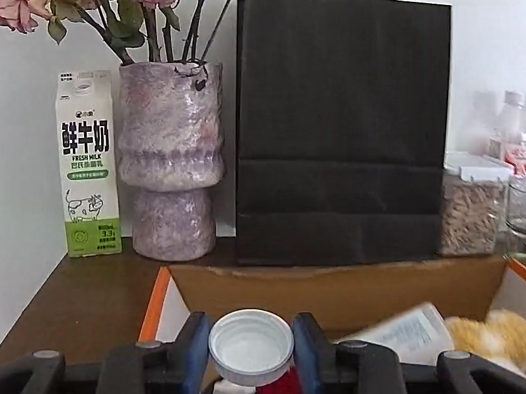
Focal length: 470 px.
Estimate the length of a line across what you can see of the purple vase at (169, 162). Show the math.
Real size ≈ 12.5 cm
Edge pixels: (119, 162), (223, 162)
Size in pixels = 223 − 119 = 104 px
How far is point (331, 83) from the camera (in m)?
0.528
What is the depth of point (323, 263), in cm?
58.0
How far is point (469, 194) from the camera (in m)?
0.566
